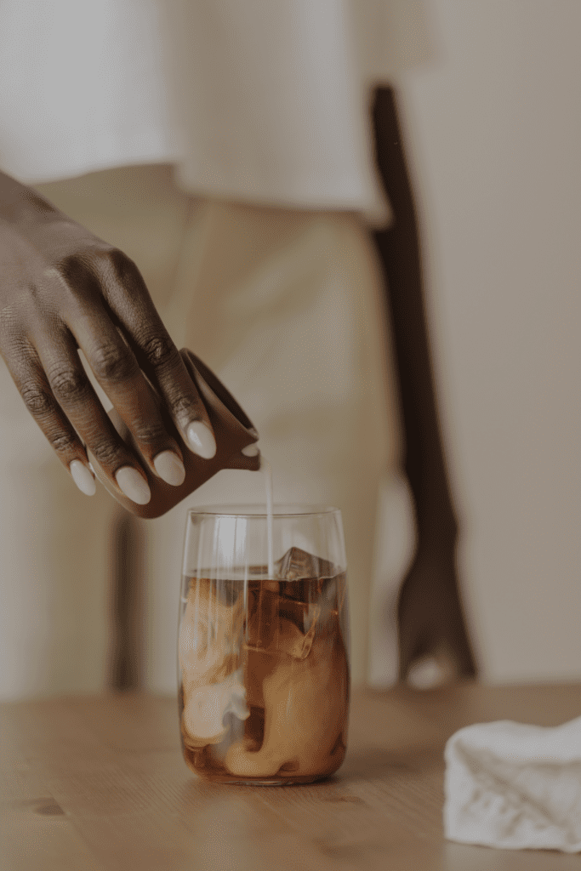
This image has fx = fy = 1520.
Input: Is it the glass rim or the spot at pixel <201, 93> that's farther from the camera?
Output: the spot at pixel <201, 93>
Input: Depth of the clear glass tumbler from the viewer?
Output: 65.1 centimetres
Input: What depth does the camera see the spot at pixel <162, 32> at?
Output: 100.3 centimetres
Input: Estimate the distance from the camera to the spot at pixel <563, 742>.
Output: 59.7 centimetres
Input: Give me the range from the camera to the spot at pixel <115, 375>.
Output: 65.7 centimetres
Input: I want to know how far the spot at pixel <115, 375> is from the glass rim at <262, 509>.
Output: 9.9 centimetres
